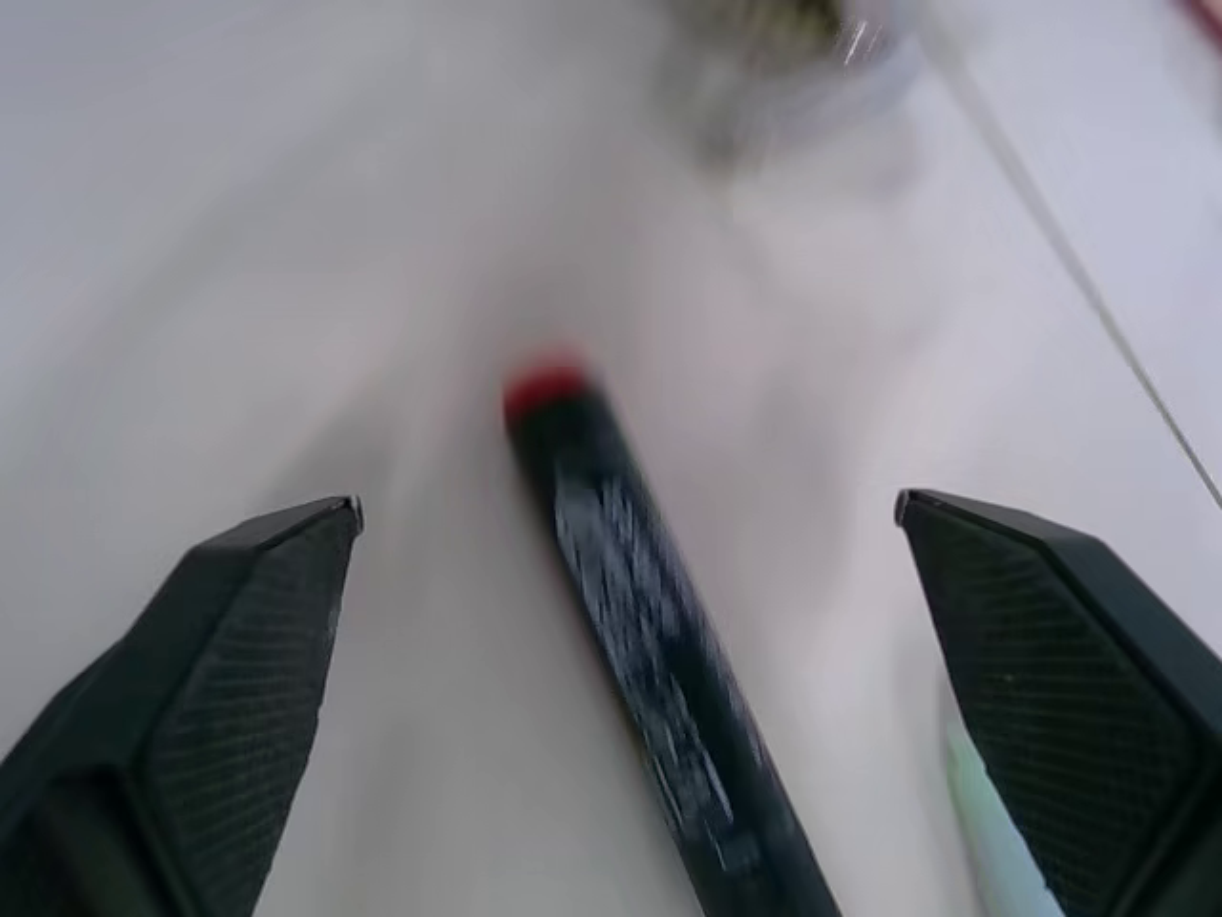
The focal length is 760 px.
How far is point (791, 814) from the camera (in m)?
0.133
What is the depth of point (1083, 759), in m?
0.066
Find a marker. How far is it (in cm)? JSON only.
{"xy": [631, 650], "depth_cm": 13.6}
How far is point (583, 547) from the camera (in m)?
0.139
